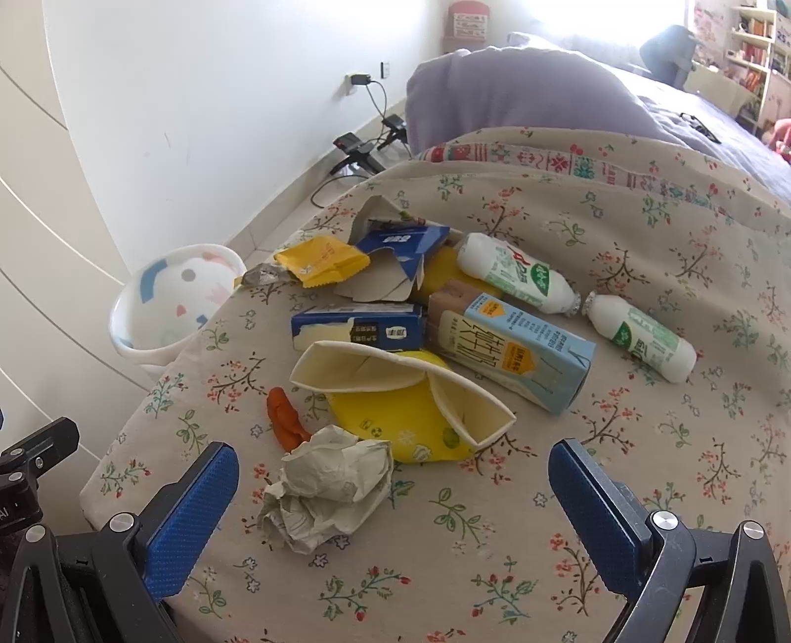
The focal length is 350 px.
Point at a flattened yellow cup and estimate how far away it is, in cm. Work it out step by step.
Pixel: (396, 396)
Endpoints: (309, 345), (485, 447)
Size in pixels = sqrt((485 - 309)^2 + (447 - 345)^2) = 203 px
Physical size ≈ 11.4 cm
Distance from the camera = focal length * physical size / size in pixels = 350 * 11.4 / 203 = 19.7 cm
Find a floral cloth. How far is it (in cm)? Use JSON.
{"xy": [569, 569], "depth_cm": 15.7}
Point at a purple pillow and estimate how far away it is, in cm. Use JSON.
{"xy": [519, 99], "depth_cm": 26.5}
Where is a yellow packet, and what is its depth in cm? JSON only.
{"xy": [322, 260], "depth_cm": 27.6}
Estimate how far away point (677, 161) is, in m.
0.215
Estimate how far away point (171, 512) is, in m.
0.064
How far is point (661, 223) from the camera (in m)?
0.232
